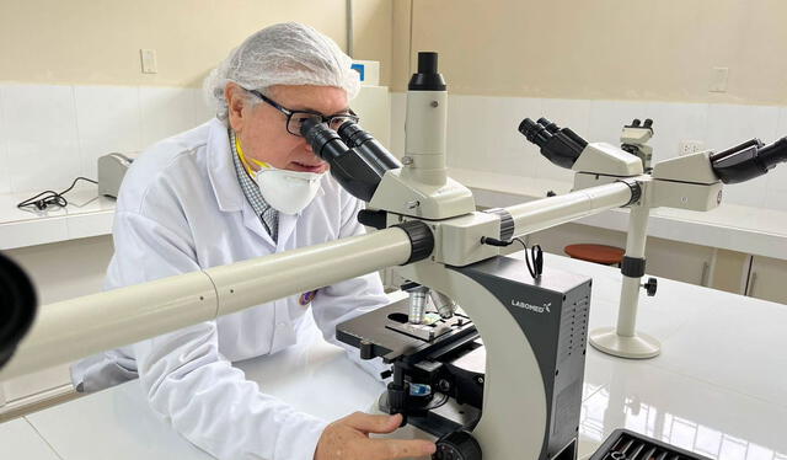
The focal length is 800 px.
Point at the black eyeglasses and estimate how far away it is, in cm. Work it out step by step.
Pixel: (308, 115)
Opposite edges: (250, 91), (357, 122)
Size in the image = √((357 - 250)² + (122 - 91)²) = 111 px
True size ≈ 16.6 cm
Distance from the camera = focal length × true size / size in the image = 800 × 16.6 / 111 = 119.6 cm
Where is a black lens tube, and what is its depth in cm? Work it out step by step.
Pixel: (346, 160)
Opposite edges: (304, 123), (376, 187)
Size in the image = √((376 - 304)² + (187 - 123)²) = 96 px
True size ≈ 11.6 cm
Distance from the camera = focal length × true size / size in the image = 800 × 11.6 / 96 = 96.7 cm
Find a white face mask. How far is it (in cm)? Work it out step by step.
Pixel: (282, 183)
Opposite edges: (231, 140), (310, 201)
Size in the image = √((310 - 231)² + (201 - 140)²) = 100 px
True size ≈ 15.4 cm
Distance from the camera = focal length × true size / size in the image = 800 × 15.4 / 100 = 123.2 cm
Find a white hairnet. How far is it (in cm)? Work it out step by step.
Pixel: (282, 63)
Opposite edges: (208, 75), (347, 55)
Size in the image = √((347 - 208)² + (75 - 55)²) = 140 px
True size ≈ 21.1 cm
Distance from the camera = focal length × true size / size in the image = 800 × 21.1 / 140 = 120.6 cm
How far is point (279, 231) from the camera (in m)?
1.29
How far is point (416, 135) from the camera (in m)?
0.91
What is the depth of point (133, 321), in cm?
68.2
